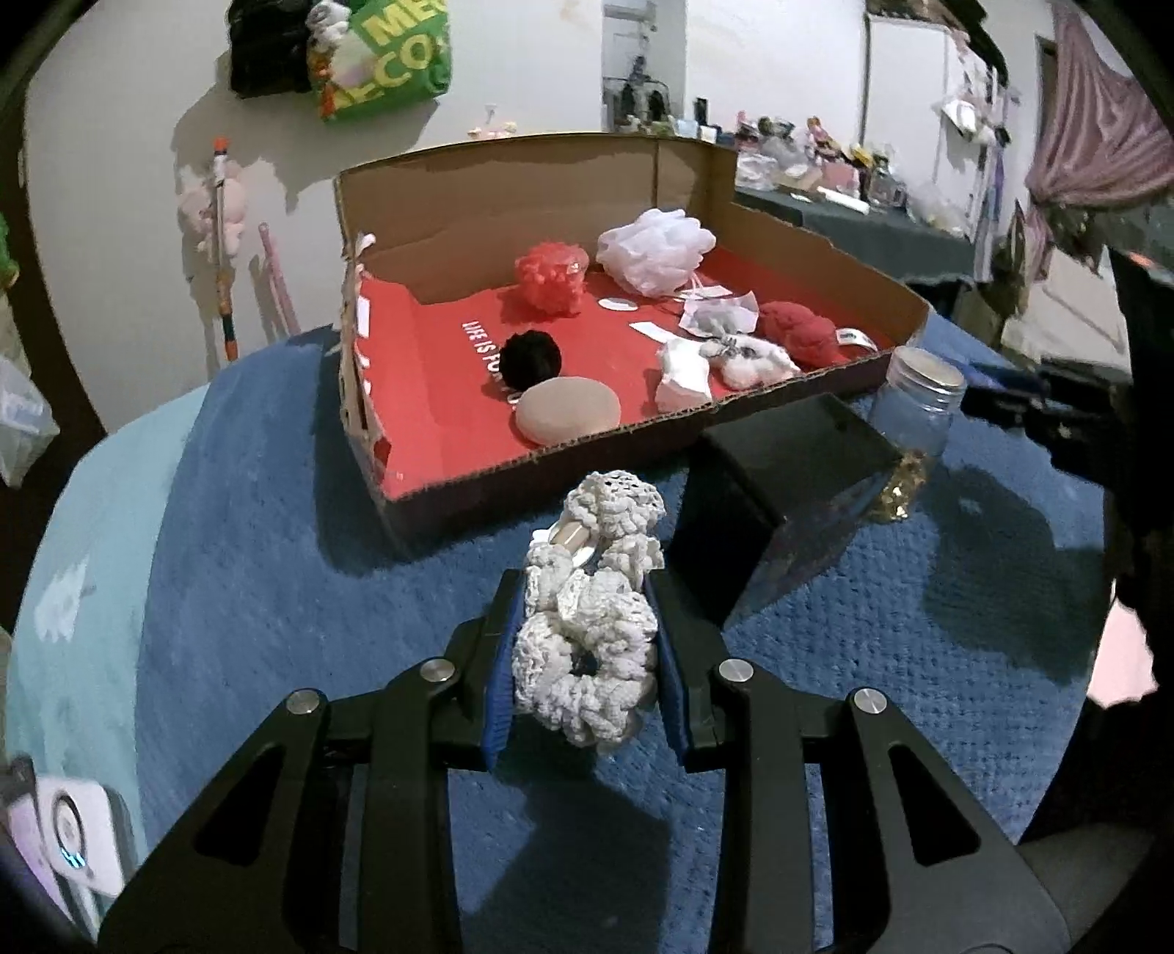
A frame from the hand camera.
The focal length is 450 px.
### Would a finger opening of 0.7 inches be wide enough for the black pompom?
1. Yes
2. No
2.

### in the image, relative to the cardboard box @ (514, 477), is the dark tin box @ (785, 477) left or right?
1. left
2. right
2.

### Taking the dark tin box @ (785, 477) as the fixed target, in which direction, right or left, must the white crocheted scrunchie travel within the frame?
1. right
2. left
1.

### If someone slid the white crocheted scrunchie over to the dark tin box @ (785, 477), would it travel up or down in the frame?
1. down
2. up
2.

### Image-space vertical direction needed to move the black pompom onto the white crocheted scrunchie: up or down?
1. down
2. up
1.

